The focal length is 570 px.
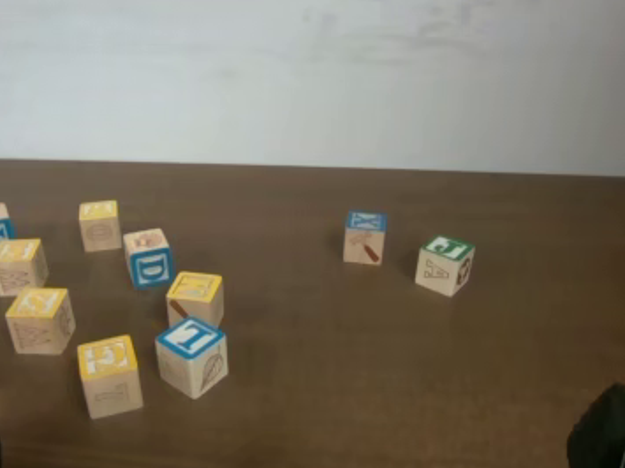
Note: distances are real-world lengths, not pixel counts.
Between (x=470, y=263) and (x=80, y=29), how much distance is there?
441 mm

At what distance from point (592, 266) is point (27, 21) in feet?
1.90

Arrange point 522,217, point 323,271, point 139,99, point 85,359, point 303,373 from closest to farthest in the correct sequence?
point 85,359 → point 303,373 → point 323,271 → point 522,217 → point 139,99

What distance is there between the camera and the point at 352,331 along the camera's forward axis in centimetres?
39.4

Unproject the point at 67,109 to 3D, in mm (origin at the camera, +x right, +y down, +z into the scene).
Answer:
(-269, -137, 606)

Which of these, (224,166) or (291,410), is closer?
(291,410)

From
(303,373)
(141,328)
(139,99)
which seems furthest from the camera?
(139,99)

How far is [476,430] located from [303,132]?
38.7cm

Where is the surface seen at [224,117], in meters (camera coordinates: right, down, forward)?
(-0.096, -0.127, 0.615)

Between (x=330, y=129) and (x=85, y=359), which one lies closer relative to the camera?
(x=85, y=359)

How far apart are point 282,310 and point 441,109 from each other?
1.043ft

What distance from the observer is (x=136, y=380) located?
1.024 ft

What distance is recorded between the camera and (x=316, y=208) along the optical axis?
0.55m

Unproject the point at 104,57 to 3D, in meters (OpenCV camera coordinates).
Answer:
(-0.217, -0.185, 0.579)

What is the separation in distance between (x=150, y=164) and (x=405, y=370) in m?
0.40

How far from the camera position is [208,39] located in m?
0.57

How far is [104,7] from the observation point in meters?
0.56

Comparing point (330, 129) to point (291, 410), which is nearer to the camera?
point (291, 410)

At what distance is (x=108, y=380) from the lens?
0.30 meters

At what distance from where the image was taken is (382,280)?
0.45m

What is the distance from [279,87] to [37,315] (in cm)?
35.7

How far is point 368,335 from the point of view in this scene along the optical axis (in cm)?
39.1

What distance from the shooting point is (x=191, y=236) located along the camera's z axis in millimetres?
498
